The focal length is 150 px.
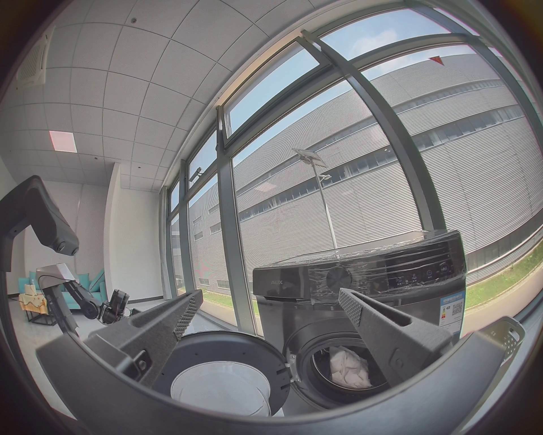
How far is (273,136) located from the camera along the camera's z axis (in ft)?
4.215

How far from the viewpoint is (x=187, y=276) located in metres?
2.202

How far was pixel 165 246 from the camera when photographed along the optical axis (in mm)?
3127

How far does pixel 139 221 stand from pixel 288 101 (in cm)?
424.9

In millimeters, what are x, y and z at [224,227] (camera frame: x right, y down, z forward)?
(-448, 98, 1389)

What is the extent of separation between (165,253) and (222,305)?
2452mm

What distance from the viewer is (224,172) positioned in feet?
5.151

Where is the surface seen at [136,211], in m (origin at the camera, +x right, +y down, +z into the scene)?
(-3.557, -0.153, 3.046)

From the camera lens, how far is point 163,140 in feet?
6.863

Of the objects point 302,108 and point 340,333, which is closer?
point 340,333

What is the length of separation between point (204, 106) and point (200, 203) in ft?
4.923

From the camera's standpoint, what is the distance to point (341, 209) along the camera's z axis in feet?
2.779

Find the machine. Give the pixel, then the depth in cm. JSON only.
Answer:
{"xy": [362, 284], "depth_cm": 27.9}

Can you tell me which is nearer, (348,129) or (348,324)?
(348,324)

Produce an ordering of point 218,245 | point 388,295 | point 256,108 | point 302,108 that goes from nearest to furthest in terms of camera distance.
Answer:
point 388,295
point 302,108
point 256,108
point 218,245

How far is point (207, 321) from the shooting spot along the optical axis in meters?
1.750

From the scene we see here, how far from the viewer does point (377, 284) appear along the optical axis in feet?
0.851

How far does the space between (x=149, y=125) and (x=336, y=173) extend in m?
2.754
